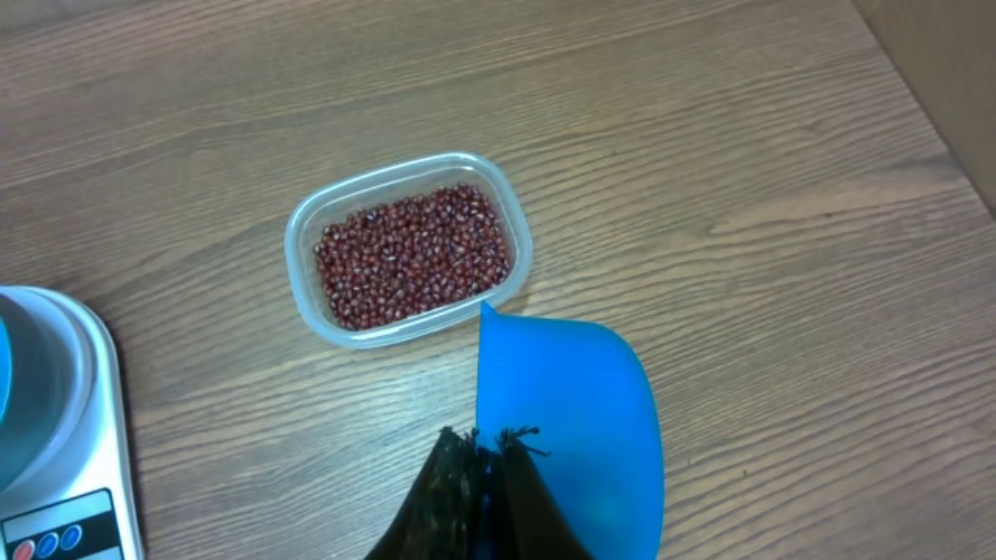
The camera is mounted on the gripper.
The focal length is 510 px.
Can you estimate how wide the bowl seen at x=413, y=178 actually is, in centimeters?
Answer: It's about 16.2 cm across.
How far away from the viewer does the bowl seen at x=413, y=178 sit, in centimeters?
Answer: Close to 36.5 cm.
